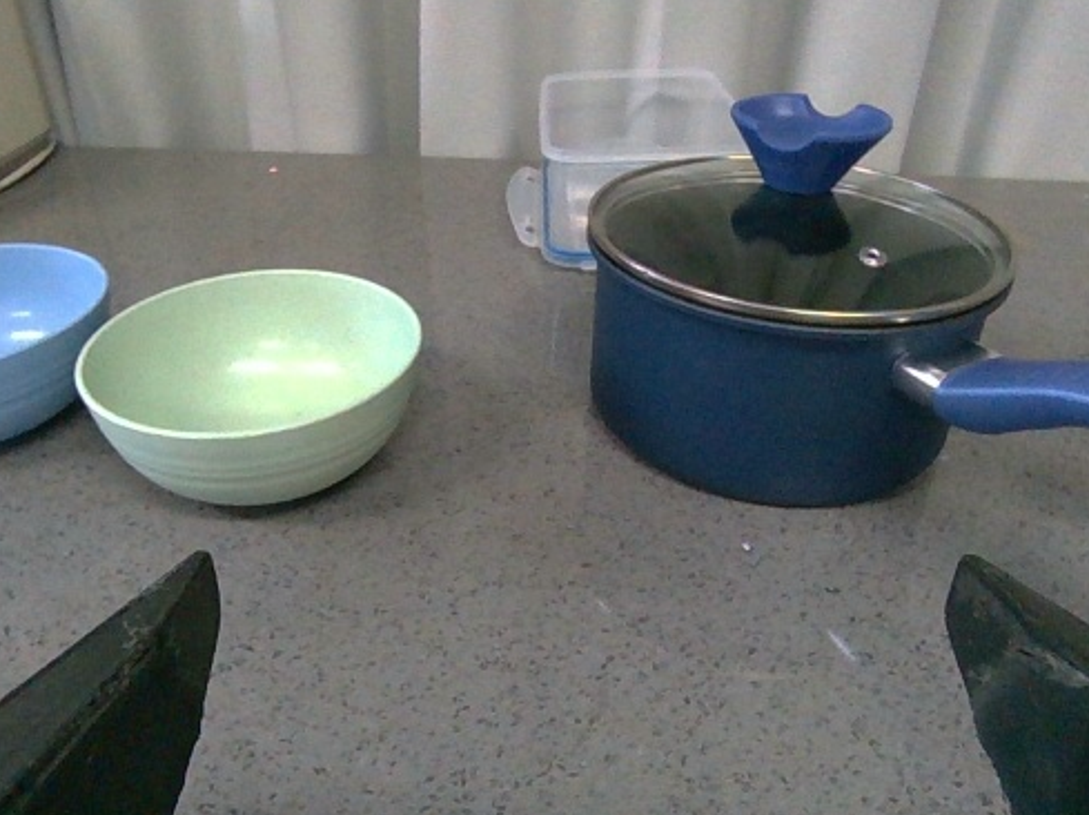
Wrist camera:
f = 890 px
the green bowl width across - 12.2cm
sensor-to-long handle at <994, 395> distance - 27.8cm
